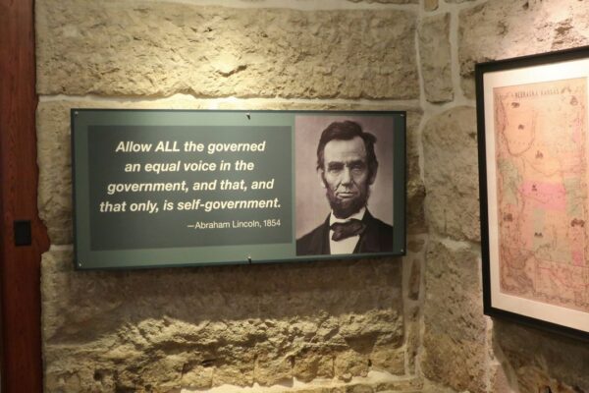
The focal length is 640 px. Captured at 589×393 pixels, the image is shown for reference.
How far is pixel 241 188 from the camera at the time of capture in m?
1.68

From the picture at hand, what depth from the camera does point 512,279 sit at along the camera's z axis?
1.47 meters

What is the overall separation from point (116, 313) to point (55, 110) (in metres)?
0.54

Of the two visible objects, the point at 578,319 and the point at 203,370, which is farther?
the point at 203,370

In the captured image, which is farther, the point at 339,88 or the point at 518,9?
the point at 339,88

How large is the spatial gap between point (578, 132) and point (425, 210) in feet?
1.97

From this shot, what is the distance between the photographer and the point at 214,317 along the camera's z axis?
1715 millimetres

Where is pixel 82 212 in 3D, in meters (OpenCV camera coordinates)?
(-0.52, 0.04, 1.59)

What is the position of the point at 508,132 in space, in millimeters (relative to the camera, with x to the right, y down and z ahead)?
(490, -147, 1464)

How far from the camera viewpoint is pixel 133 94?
5.40 ft

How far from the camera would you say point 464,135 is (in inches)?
64.6

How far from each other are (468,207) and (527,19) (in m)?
0.48

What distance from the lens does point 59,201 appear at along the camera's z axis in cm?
162

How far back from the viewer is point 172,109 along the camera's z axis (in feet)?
5.35

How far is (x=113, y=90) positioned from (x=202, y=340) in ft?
2.26

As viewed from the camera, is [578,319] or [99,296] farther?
[99,296]

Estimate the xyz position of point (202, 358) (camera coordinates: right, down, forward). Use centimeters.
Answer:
(-25, 43, 172)

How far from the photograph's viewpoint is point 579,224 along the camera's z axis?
1.30m

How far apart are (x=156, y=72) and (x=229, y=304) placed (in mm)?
639

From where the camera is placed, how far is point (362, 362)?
1828 millimetres

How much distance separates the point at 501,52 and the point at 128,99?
93cm
